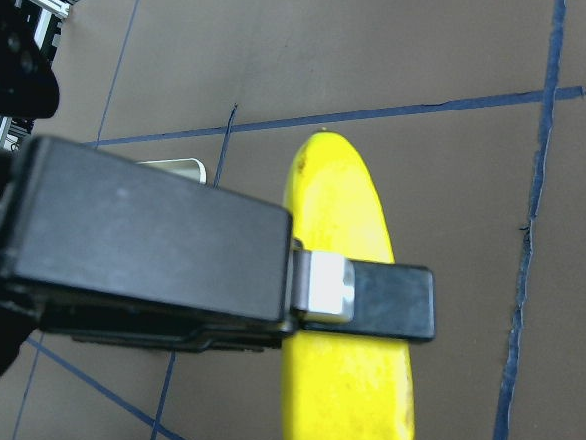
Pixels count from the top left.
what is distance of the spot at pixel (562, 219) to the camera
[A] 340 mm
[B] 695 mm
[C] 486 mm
[A]
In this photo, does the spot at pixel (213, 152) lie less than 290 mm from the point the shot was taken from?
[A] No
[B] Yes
[A]
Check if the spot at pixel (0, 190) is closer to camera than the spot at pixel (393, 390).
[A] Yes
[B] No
[A]
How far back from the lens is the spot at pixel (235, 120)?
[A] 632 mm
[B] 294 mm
[A]
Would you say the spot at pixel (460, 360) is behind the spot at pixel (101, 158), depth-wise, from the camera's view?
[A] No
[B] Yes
[B]
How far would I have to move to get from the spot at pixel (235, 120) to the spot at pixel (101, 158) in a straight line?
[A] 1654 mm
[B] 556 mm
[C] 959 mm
[B]
